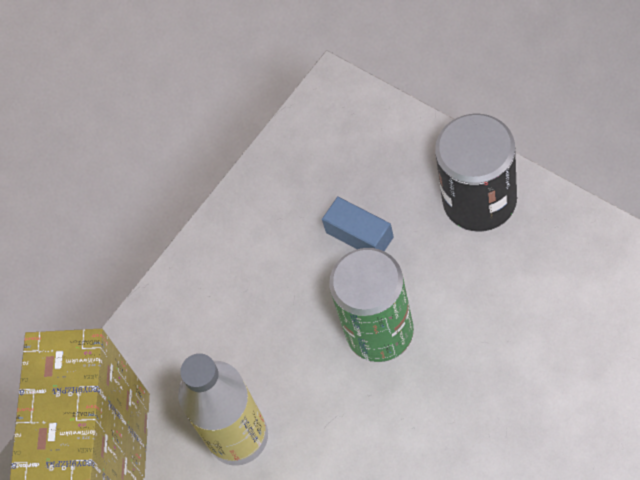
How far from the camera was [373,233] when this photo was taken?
4.536 ft

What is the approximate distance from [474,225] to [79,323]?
3.642ft

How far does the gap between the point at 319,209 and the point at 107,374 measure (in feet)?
1.022

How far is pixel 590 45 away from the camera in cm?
243.8

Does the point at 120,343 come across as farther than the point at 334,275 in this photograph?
Yes

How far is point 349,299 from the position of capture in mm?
1258

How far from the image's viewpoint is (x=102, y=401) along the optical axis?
1.218 m

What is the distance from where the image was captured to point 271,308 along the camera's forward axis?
1400 mm

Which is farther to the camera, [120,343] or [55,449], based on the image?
[120,343]

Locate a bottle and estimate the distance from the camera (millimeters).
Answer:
[222, 410], 1220 millimeters

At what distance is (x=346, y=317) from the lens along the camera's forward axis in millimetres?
1275

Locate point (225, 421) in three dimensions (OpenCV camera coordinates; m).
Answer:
(-0.082, 0.157, 1.230)

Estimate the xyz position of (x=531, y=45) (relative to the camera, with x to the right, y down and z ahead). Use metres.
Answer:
(0.364, -0.335, 2.455)

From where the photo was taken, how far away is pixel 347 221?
1.392 m

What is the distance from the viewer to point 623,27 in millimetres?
2445

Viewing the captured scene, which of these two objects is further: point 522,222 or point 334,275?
point 522,222

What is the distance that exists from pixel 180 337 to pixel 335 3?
4.183 feet

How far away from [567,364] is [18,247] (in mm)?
1325

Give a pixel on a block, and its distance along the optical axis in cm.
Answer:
(356, 226), 138.9 cm
